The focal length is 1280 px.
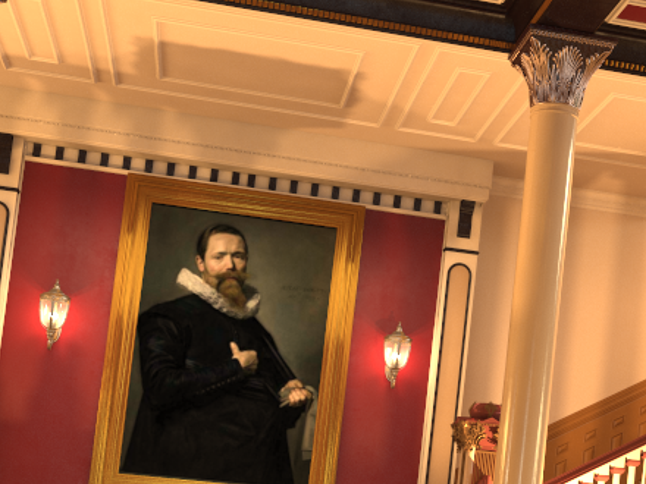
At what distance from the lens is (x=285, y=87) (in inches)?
500

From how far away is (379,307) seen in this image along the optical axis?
1407 centimetres

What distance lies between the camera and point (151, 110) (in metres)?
13.9

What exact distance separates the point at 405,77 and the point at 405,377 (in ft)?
11.6

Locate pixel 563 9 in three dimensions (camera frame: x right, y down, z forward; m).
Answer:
(1.66, -1.61, 9.13)

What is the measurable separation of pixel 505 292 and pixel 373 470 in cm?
256

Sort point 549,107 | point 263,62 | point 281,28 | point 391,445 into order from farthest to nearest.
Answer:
1. point 391,445
2. point 263,62
3. point 281,28
4. point 549,107

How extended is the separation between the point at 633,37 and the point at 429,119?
326 centimetres

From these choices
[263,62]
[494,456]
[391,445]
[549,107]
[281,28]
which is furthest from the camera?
[391,445]

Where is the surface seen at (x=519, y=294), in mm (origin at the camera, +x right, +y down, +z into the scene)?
(1428, 372, 9250)

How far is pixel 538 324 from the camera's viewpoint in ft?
29.9

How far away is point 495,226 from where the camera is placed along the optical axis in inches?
577

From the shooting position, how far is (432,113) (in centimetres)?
1283

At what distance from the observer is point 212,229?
46.1ft

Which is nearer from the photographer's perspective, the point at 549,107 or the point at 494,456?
the point at 549,107

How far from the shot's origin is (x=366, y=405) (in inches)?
544

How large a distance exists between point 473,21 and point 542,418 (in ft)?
10.2

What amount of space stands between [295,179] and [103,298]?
2402 millimetres

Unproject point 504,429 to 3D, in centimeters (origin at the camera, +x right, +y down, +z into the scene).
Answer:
(132, 133, 904)

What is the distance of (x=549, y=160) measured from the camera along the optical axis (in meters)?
9.39

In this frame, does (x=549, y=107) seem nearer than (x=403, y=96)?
Yes

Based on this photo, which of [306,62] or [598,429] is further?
[598,429]

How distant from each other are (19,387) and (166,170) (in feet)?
9.03
